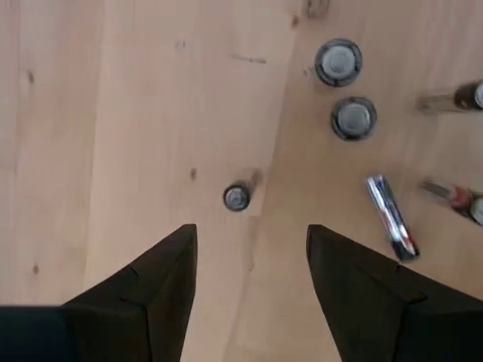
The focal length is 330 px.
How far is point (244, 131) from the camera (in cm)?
15.4
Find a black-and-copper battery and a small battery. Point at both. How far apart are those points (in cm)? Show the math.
Black-and-copper battery: at (479, 206), depth ≈ 10.2 cm
Small battery: at (338, 58), depth ≈ 9.8 cm
Gap across the image ≈ 6.4 cm
Depth gap = 10.2 - 9.8 = 0.4 cm
Straight-line distance = sqrt(gap across the image^2 + depth gap^2) = sqrt(6.4^2 + 0.4^2) = 6.4 cm
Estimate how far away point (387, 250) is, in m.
0.152
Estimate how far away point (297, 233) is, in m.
0.158
